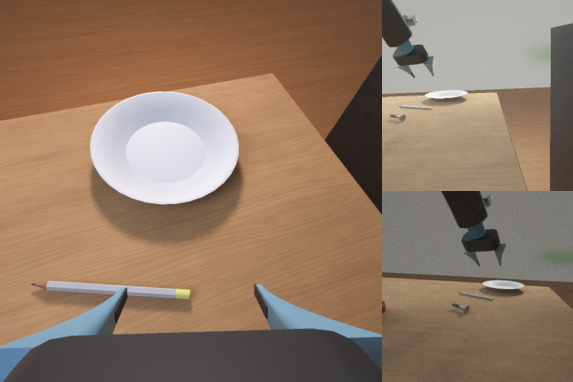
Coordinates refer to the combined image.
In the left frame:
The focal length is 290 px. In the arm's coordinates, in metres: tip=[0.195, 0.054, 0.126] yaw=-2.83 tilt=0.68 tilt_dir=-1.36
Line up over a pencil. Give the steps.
Pencil: pixel (114, 288)
Going straight down, the gripper lands at: (181, 323)
Error right in the picture ≈ -0.056 m
Error up in the picture ≈ 0.026 m
Picture right, in the arm's axes = (cos(yaw), sin(yaw)) = (cos(-2.83), sin(-2.83)) = (-0.952, -0.307)
Picture up, in the arm's axes = (-sin(yaw), cos(yaw)) = (0.307, -0.952)
Move = error right * picture right + error up * picture up = -0.056 * (-0.952, -0.307) + 0.026 * (0.307, -0.952) = (0.061, -0.008) m
New position = tip + move = (0.195, 0.054) + (0.061, -0.008) = (0.256, 0.046) m
Length of the move = sqrt(0.061^2 + (-0.008)^2) = 0.062 m
Lined up already (within 0.02 m)? 0.062 >= 0.02, so no
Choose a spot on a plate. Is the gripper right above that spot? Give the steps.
Plate: pixel (164, 147)
Going straight down, the gripper lands at: (181, 323)
Error right in the picture ≈ -0.017 m
Error up in the picture ≈ 0.185 m
Picture right, in the arm's axes = (cos(yaw), sin(yaw)) = (cos(-2.83), sin(-2.83)) = (-0.952, -0.307)
Picture up, in the arm's axes = (-sin(yaw), cos(yaw)) = (0.307, -0.952)
Move = error right * picture right + error up * picture up = -0.017 * (-0.952, -0.307) + 0.185 * (0.307, -0.952) = (0.073, -0.171) m
New position = tip + move = (0.195, 0.054) + (0.073, -0.171) = (0.268, -0.117) m
Length of the move = sqrt(0.073^2 + (-0.171)^2) = 0.186 m
Lined up (within 0.02 m)? 0.186 >= 0.02, so no
